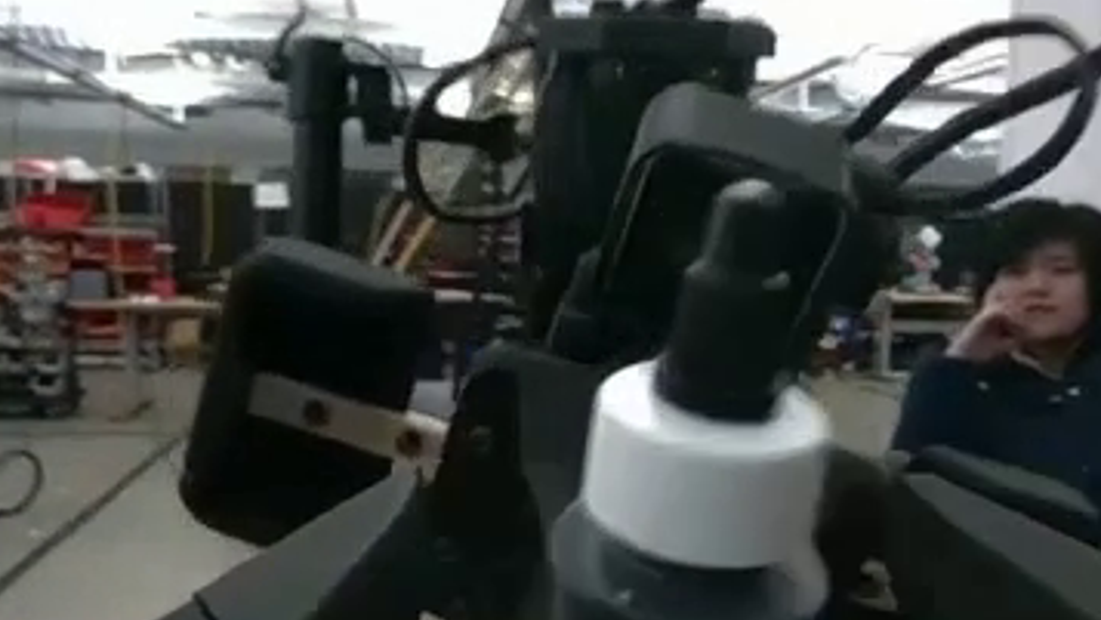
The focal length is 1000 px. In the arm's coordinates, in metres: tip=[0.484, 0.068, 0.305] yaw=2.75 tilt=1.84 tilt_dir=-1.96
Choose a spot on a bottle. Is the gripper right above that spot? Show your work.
Bottle: at (683, 559)
Where the gripper would land: (665, 510)
Error right in the picture ~ 0.002 m
Error up in the picture ~ 0.000 m
Picture right, in the arm's axes = (cos(yaw), sin(yaw)) = (cos(2.75), sin(2.75)) = (-0.924, 0.382)
Picture up, in the arm's axes = (-sin(yaw), cos(yaw)) = (-0.382, -0.924)
Move = error right * picture right + error up * picture up = 0.002 * (-0.924, 0.382) + 0.000 * (-0.382, -0.924) = (-0.002, 0.001) m
Target = tip + move = (0.484, 0.068) + (-0.002, 0.001) = (0.482, 0.069) m
Length of the move = sqrt((-0.002)**2 + 0.001**2) = 0.002 m
Lined up (within 0.02 m)? 0.002 < 0.02, so yes
